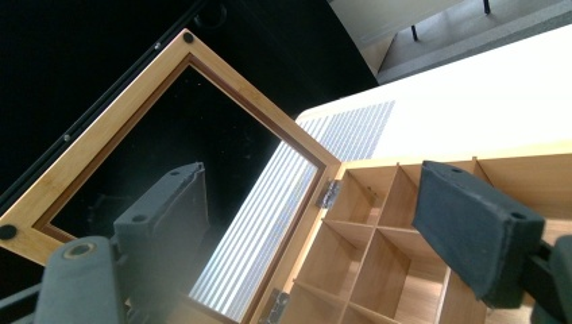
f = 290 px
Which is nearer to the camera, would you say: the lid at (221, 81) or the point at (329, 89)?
lid at (221, 81)

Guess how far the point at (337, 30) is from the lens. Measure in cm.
137.7

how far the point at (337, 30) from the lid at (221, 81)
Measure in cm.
126.7

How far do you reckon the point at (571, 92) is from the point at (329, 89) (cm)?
127.4

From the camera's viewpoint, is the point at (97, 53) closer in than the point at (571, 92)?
no

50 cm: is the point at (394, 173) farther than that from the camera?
no

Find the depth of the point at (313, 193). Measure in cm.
33.3

